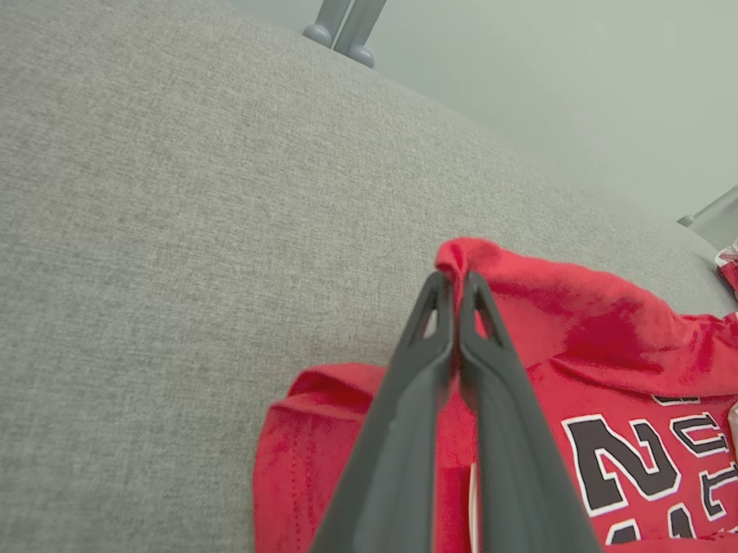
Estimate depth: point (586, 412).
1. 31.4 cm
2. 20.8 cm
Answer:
2
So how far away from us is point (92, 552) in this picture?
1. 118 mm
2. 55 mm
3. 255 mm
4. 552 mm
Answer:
1
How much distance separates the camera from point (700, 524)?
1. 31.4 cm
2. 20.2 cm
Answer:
2
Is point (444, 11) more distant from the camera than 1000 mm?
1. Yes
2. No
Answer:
2
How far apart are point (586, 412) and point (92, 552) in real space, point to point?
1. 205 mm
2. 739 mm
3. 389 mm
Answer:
1
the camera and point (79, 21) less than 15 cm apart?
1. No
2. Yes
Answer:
1
